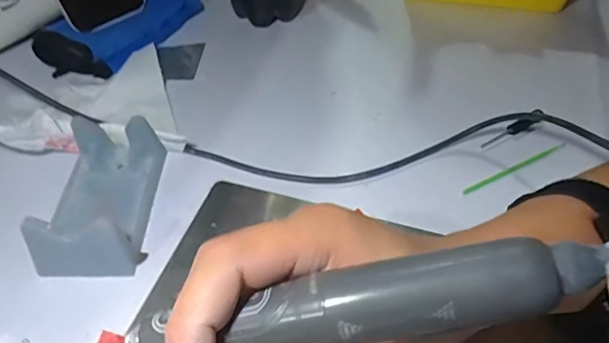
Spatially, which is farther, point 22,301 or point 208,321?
point 22,301

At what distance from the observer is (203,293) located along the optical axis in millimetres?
162

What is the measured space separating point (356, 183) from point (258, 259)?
0.625 ft

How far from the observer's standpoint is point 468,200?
342mm

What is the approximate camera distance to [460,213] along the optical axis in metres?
0.34

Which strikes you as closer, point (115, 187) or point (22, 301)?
point (22, 301)

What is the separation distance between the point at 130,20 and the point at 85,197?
0.713ft

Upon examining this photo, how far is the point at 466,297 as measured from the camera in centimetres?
15.9

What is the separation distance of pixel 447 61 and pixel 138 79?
26.9 centimetres

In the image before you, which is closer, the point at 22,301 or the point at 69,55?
the point at 22,301

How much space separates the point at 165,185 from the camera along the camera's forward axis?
353 mm

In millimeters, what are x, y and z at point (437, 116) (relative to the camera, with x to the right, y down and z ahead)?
(119, -49, 439)

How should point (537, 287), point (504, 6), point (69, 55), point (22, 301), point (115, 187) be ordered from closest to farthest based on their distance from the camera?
point (537, 287)
point (22, 301)
point (115, 187)
point (69, 55)
point (504, 6)

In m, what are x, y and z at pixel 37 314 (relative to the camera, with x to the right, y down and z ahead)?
(-0.157, 0.084, 0.290)

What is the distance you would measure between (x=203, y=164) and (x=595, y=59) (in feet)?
1.19

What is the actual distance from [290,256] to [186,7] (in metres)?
0.39

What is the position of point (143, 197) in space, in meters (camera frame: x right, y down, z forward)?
(-0.111, 0.018, 0.339)

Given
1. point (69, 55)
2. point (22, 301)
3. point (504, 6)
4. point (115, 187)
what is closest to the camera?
point (22, 301)

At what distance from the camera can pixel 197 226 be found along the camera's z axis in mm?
328

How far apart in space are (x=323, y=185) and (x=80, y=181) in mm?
171

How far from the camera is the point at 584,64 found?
44.7 cm

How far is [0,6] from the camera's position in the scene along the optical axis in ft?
1.41

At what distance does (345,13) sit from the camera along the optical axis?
511 millimetres
